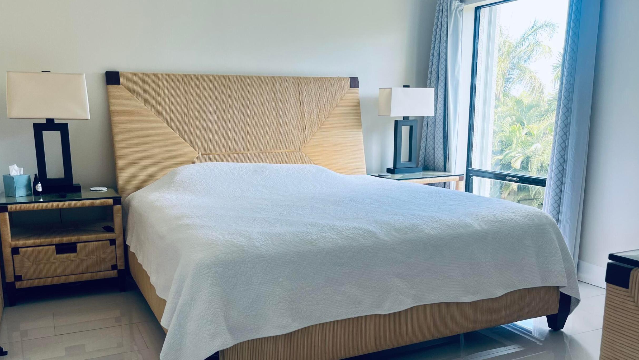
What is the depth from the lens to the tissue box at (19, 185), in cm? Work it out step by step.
Opposite edges: (3, 185), (32, 185)
Real size across the view ≈ 18.2 cm
Size in pixels = 32 - 3 = 29 px
Focal length ≈ 570 px
Depth = focal length · real size / size in pixels = 570 · 18.2 / 29 = 357.7 cm
